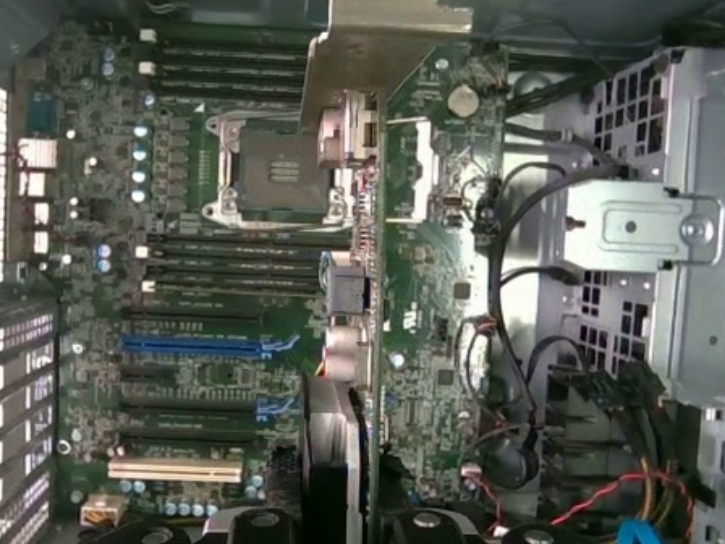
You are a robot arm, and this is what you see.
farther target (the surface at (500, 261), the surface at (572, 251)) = surface at (500, 261)
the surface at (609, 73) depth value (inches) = 16.8
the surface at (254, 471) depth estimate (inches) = 16.4
